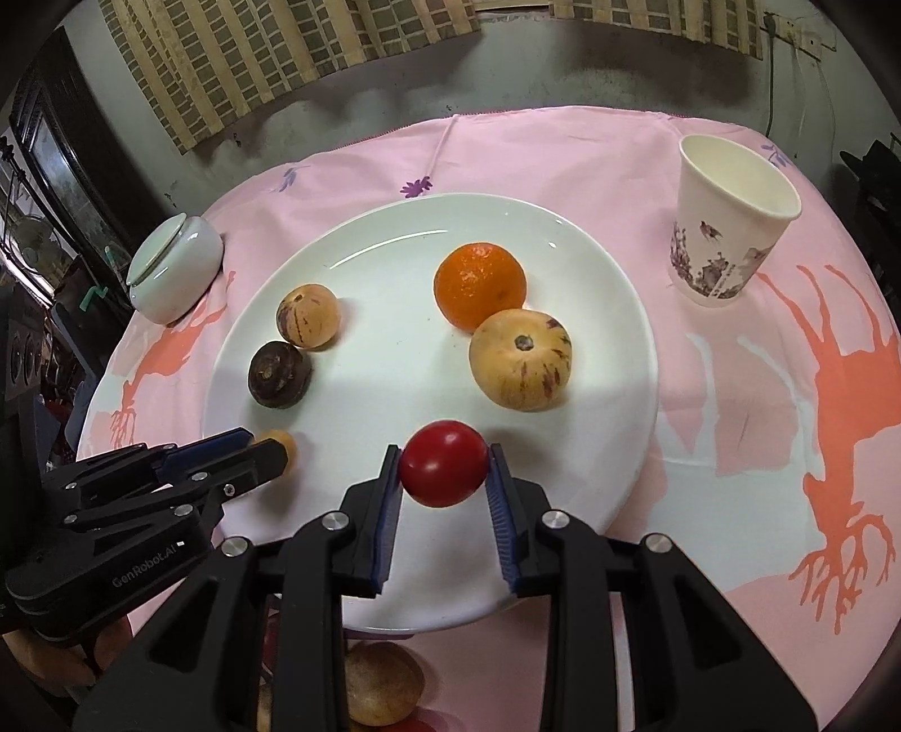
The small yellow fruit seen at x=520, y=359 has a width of 45 mm.
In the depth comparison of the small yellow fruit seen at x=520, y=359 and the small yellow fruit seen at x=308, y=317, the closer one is the small yellow fruit seen at x=520, y=359.
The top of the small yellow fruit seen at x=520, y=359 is 34 mm above the table.
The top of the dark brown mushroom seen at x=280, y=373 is 25 mm above the table.
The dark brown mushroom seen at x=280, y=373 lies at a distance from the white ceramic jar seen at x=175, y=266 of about 240 mm.
